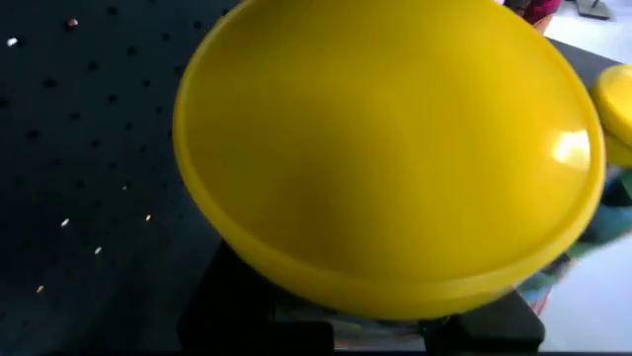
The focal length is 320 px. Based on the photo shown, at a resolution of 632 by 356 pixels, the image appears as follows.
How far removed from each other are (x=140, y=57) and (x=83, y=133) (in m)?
0.07

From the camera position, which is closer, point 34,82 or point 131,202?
point 34,82

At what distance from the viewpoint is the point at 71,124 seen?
0.23 meters

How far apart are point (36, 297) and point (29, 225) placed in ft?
0.24

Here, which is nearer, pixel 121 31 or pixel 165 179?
pixel 121 31

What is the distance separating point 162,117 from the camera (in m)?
0.27

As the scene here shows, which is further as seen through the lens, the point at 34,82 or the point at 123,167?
the point at 123,167

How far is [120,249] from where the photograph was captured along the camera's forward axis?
0.30 meters

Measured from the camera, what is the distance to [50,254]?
0.26 metres

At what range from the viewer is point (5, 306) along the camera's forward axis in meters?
0.25

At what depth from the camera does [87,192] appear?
0.26 meters

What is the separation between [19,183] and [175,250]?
138 millimetres

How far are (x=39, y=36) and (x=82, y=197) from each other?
0.392ft

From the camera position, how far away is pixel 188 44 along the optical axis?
10.13 inches

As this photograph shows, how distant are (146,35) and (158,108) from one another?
0.190ft

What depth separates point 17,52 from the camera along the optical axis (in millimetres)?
188

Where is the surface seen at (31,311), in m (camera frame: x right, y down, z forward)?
(-0.240, 0.110, 0.268)

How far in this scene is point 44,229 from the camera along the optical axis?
0.805 feet

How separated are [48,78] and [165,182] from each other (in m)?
0.12

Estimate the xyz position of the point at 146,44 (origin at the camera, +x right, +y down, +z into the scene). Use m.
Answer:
(-0.126, -0.101, 0.235)

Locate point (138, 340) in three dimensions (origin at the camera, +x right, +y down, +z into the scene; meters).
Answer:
(-0.152, 0.135, 0.272)
